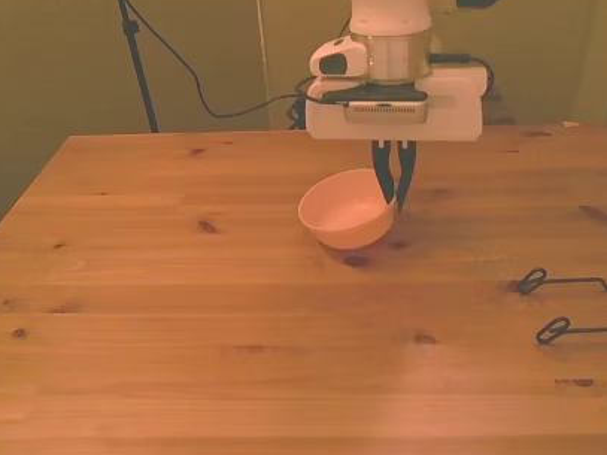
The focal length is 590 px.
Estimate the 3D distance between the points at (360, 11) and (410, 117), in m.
0.13
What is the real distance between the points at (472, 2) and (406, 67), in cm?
12.3
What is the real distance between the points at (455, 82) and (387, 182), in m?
0.15
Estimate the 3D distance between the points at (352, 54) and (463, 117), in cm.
13.8
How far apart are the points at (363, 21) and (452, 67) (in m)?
0.11
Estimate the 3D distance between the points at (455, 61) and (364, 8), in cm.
11.6
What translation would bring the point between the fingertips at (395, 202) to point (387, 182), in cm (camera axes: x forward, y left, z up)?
-2.2, 1.3, 2.4
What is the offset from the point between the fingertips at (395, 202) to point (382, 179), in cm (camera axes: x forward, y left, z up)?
-2.2, 1.8, 2.8
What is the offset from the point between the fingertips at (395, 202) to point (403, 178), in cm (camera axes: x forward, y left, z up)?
-2.9, -0.5, 3.0
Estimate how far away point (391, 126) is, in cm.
66.1
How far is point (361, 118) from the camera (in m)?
0.67
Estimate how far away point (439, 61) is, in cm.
63.3
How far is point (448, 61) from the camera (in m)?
0.63
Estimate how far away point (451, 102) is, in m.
0.64
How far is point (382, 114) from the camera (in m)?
0.66
